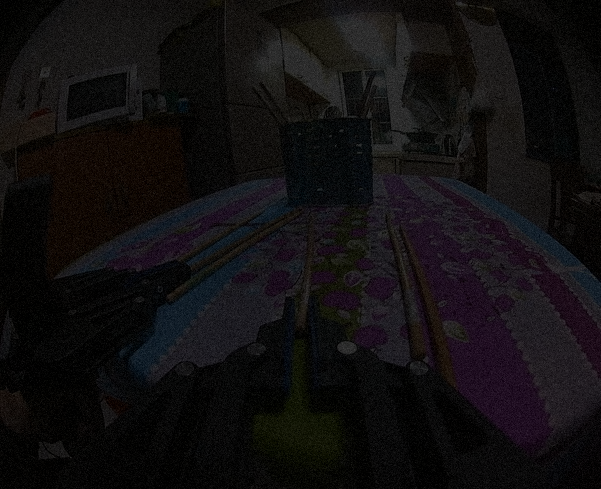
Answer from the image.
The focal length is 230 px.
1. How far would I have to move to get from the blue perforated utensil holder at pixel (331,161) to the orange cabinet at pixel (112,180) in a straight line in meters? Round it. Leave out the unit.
0.84
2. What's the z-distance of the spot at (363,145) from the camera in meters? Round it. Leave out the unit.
0.31
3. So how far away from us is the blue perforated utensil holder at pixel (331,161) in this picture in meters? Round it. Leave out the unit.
0.33
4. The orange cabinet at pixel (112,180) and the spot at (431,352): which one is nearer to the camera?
spot at (431,352)
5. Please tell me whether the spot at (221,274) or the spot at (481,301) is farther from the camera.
spot at (221,274)
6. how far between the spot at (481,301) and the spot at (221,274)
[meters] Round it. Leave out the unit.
0.20
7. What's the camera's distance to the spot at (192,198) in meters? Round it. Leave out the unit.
1.15
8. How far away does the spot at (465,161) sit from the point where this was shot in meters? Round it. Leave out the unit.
1.15
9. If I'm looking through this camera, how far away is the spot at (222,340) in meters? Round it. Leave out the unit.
0.12
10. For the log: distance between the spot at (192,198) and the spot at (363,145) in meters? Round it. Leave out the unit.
1.10
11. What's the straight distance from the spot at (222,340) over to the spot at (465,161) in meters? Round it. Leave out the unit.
1.65
